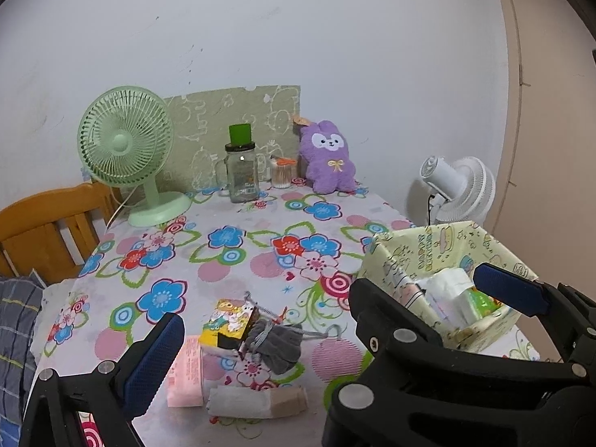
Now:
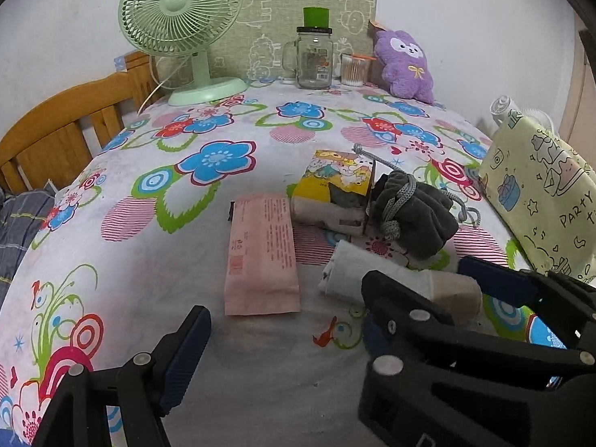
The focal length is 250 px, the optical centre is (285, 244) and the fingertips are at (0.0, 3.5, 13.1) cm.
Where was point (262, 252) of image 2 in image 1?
[184, 375]
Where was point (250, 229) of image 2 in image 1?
[178, 361]
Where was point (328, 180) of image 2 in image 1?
[217, 331]
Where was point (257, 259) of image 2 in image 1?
[181, 379]
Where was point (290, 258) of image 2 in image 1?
[198, 378]
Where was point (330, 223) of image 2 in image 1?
[222, 355]
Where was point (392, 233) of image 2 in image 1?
[257, 361]
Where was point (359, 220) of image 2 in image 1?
[236, 355]
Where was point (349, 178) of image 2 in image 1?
[234, 324]
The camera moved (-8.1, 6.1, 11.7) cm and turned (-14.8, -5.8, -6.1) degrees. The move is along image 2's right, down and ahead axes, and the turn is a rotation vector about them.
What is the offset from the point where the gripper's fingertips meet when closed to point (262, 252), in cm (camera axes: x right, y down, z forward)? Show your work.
Same point in image 1: (184, 375)
Lens distortion: too large to triangulate
Depth ~ 14.1 cm
Right of the camera = (x - centre x) * depth / focal length = (262 - 285) * 14.1 / 250 = -1.3 cm
Down from the camera = (y - centre y) * depth / focal length = (252 - 244) * 14.1 / 250 = 0.5 cm
Offset = (right, down, depth) - fingertips = (-1.3, 0.5, 14.1) - (0.0, 3.5, 13.1) = (-1.3, -3.0, 1.0) cm
Is that point where the fingertips would close? no
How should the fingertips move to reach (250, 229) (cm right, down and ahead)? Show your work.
Same point in image 1: (178, 361)
Lens distortion: too large to triangulate
Depth ~ 15.3 cm
Right of the camera = (x - centre x) * depth / focal length = (250 - 285) * 15.3 / 250 = -2.1 cm
Down from the camera = (y - centre y) * depth / focal length = (229 - 244) * 15.3 / 250 = -0.9 cm
Offset = (right, down, depth) - fingertips = (-2.1, -0.9, 15.3) - (0.0, 3.5, 13.1) = (-2.1, -4.4, 2.2) cm
Is that point where the fingertips would close? no
